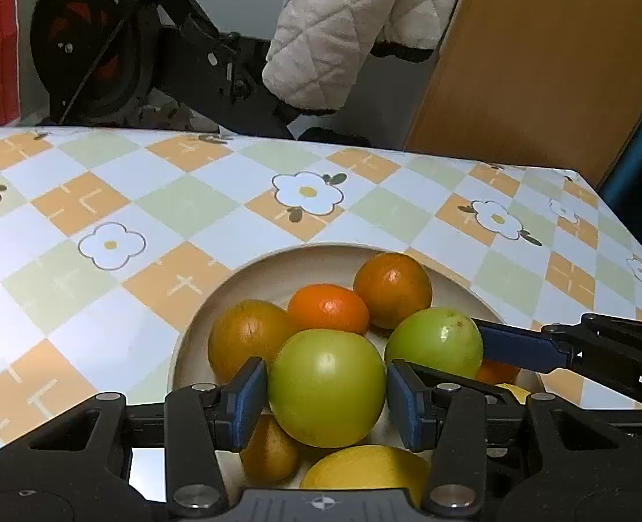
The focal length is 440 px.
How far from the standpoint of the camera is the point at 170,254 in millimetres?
260

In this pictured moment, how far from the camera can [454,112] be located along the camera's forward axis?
0.577 meters

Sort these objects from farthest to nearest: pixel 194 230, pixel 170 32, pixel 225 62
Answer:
1. pixel 170 32
2. pixel 225 62
3. pixel 194 230

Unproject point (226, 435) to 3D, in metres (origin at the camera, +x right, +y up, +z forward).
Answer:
(-0.023, -0.043, 0.100)

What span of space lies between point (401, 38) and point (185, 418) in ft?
2.456

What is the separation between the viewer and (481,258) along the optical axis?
0.334 metres

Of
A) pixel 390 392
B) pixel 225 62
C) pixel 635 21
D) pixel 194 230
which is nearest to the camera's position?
pixel 390 392

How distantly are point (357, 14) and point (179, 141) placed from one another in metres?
0.429

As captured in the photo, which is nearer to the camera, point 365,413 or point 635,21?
point 365,413

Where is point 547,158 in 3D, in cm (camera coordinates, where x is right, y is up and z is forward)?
(34.1, 15.5, 57.8)

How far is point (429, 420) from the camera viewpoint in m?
0.104

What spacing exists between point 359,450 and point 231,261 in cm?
15.8

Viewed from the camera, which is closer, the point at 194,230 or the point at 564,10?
the point at 194,230

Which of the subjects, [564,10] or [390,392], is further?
[564,10]

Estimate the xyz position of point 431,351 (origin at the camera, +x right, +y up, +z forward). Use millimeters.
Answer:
(45, -37, 171)

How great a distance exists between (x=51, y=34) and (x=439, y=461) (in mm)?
1328

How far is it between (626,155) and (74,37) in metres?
1.262

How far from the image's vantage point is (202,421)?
88 mm

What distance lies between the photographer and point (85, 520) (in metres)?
0.049

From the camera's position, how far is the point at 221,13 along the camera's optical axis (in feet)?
3.641

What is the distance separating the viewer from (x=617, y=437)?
6.8 cm

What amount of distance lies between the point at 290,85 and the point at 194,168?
17.35 inches

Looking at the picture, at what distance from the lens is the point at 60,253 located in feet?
0.773
